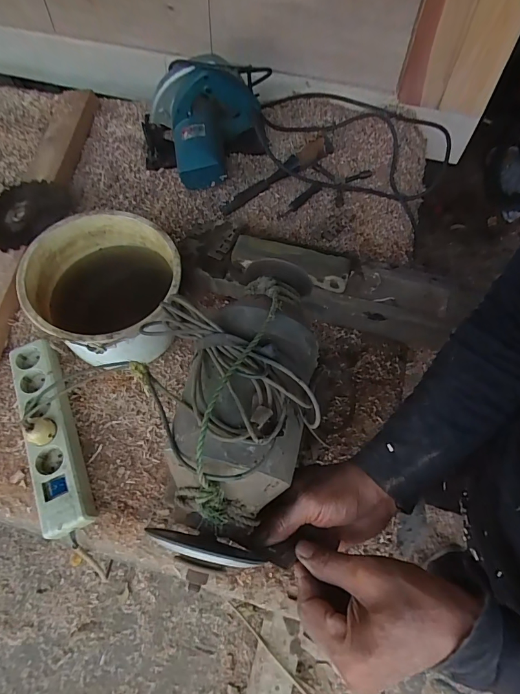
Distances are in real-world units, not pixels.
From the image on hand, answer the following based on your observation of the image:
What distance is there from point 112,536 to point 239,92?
0.806 metres

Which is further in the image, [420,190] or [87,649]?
[87,649]

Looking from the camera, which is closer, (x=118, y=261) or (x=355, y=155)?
(x=118, y=261)

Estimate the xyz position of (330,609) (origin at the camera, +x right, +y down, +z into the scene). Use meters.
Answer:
(0.055, 0.204, 0.298)

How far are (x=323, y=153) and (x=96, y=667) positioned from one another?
1.510 meters

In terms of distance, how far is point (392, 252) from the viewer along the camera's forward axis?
71.2 cm

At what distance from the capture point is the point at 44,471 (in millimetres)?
539

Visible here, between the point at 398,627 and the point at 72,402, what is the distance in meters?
0.529

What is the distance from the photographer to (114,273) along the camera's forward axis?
2.283 feet

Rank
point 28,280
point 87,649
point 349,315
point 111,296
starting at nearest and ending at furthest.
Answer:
point 28,280 → point 349,315 → point 111,296 → point 87,649

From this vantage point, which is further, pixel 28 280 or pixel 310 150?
pixel 310 150

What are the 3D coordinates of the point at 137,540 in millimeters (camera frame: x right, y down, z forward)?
(-165, 260, 518)

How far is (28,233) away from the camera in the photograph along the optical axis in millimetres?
714

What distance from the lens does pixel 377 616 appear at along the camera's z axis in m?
0.275

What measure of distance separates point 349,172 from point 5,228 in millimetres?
681

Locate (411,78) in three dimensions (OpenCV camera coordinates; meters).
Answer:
(0.304, -0.538, 0.769)

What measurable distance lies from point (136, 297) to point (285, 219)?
1.073 feet

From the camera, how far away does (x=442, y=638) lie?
0.266 m

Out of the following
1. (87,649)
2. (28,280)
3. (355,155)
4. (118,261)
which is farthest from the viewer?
(87,649)

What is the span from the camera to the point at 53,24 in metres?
0.996

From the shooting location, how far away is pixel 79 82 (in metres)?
1.162

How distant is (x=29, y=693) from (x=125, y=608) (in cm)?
32.1

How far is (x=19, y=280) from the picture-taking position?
516 millimetres
